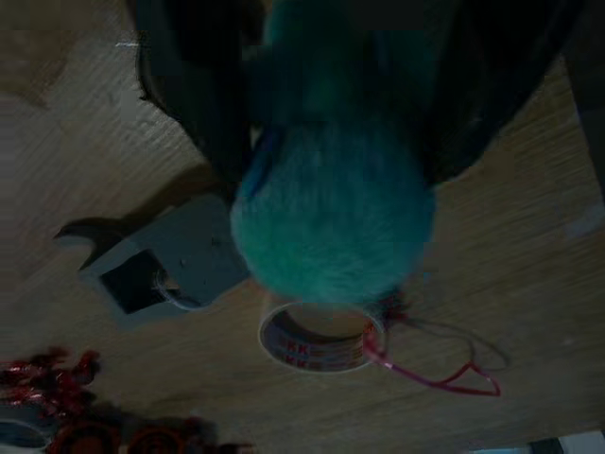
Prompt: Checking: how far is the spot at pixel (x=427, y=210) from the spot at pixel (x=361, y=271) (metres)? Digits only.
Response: 0.019

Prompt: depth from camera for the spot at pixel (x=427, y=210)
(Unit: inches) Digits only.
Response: 3.0

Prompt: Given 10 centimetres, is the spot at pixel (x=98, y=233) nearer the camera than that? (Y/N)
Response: N

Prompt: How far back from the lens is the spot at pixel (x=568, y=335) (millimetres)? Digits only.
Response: 274

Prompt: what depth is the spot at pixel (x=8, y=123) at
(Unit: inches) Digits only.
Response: 7.2

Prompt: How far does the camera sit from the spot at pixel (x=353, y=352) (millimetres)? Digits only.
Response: 266

